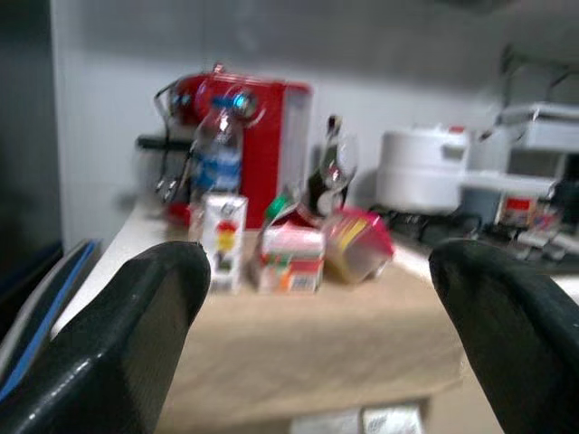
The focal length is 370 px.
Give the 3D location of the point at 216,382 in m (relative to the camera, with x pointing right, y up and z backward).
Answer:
(-0.071, -0.142, -0.320)

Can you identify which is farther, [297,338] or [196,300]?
[297,338]

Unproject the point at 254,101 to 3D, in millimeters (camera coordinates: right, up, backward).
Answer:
(-73, 197, -612)

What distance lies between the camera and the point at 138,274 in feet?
0.23

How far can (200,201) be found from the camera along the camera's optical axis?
454 mm

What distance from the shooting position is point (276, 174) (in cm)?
65.9

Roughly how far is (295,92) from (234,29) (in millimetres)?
296

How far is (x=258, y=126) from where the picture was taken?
0.63 meters

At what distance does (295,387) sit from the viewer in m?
0.35

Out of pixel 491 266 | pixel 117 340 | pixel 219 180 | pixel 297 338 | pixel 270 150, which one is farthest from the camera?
pixel 270 150

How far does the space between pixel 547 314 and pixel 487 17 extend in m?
1.14

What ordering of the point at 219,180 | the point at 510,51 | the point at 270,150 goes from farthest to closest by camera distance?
the point at 510,51
the point at 270,150
the point at 219,180

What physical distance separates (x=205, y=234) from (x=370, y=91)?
69.4cm

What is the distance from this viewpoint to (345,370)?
362 mm

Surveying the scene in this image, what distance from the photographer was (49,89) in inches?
24.99

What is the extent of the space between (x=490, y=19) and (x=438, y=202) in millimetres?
576

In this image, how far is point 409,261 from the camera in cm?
54.8

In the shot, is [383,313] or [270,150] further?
[270,150]

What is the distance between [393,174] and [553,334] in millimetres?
741

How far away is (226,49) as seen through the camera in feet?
2.68

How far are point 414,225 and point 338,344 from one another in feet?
1.43

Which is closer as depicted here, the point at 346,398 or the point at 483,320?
the point at 483,320

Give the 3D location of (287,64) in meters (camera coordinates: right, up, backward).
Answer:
(-0.025, 0.360, -0.848)
